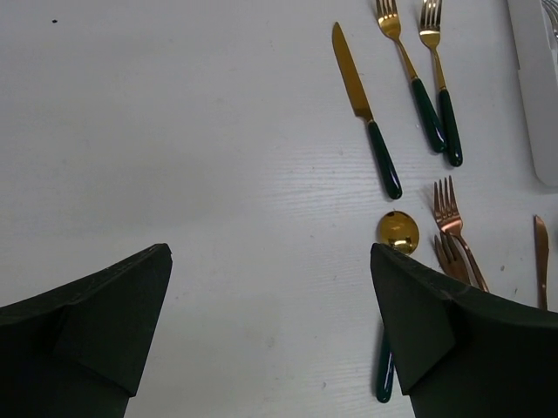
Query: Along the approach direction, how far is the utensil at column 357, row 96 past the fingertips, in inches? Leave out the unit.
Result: 9.2
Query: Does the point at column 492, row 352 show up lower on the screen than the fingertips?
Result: yes
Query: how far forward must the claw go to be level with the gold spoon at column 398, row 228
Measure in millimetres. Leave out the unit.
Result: 120
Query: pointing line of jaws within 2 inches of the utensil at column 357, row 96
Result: no
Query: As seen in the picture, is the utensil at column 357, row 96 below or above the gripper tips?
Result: above
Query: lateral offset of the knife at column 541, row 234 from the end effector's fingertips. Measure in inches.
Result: 11.2 right
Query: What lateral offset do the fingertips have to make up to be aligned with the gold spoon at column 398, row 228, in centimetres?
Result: 12.2 right
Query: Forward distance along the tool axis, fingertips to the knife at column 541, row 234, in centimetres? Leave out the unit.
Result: 12.8
